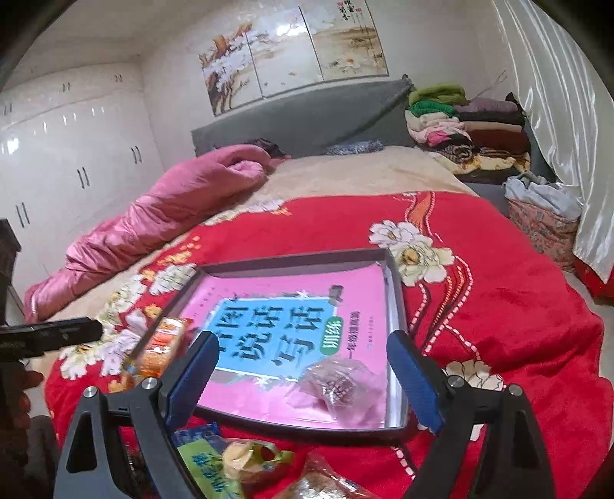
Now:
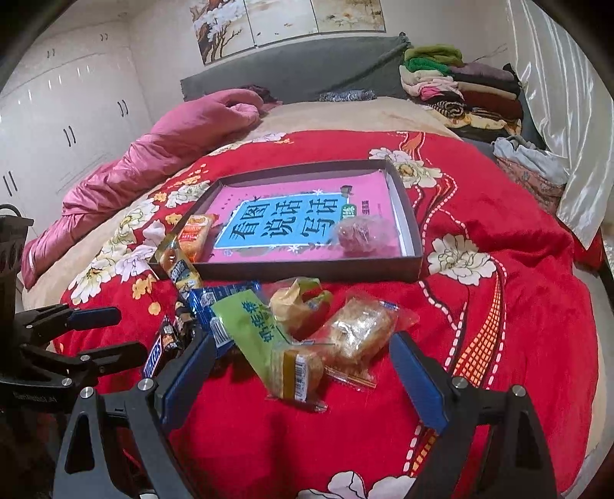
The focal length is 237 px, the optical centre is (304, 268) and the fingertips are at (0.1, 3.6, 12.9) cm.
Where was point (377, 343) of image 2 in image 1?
out of view
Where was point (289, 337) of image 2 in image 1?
[241, 492]
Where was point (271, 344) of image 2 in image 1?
[224, 493]
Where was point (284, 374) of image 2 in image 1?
out of view
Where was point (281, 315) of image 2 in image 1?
[232, 475]
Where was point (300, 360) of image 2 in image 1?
out of view
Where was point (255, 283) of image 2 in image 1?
[214, 426]
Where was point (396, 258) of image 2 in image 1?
[372, 430]
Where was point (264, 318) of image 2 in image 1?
[218, 469]
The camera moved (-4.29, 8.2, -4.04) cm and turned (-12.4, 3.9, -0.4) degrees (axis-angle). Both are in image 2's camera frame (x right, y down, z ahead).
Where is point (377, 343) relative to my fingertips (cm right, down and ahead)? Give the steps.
Same point in image 1: out of view, so can't triangulate
Depth by eye ≈ 14.8 cm
Right of the camera ≈ 4.9 cm
Down from the camera ≈ 5.0 cm
Offset = (right, down, depth) − fingertips = (4.9, 5.0, 14.8) − (0.1, 3.6, 12.9) = (4.8, 1.4, 1.9) cm
Is that point where the fingertips would close? maybe
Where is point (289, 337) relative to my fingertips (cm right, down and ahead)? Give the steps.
Same point in image 1: (241, 492)
Lens distortion: too large to triangulate
Depth by eye ≈ 16.1 cm
Right of the camera = (x − centre x) × depth / focal length = (289 − 304) × 16.1 / 237 = -1.0 cm
Down from the camera = (y − centre y) × depth / focal length = (337 − 268) × 16.1 / 237 = 4.7 cm
Offset = (right, down, depth) − fingertips = (-1.0, 4.7, 16.1) − (0.1, 3.6, 12.9) = (-1.1, 1.1, 3.2) cm
Is that point where the fingertips would close? no
